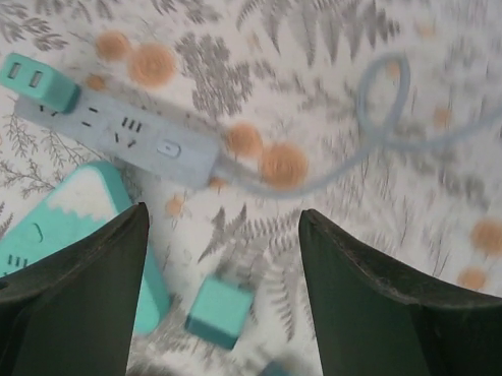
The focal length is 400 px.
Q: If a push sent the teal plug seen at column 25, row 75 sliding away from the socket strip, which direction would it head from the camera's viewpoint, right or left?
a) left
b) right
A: a
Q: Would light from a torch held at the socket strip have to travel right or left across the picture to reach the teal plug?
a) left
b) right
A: a
